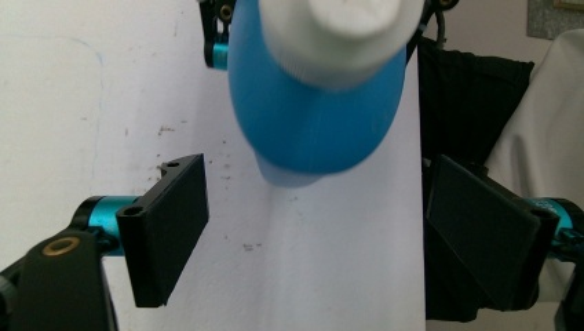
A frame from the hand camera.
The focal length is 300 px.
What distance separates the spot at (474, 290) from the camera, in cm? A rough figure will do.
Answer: Approximately 39 cm.
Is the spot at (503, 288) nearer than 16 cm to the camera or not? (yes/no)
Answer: yes
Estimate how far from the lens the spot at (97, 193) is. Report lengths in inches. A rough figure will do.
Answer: Maybe 10 in.
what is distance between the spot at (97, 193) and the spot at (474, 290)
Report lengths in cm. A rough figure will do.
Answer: About 46 cm apart.
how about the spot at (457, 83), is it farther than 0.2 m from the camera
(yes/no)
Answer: yes
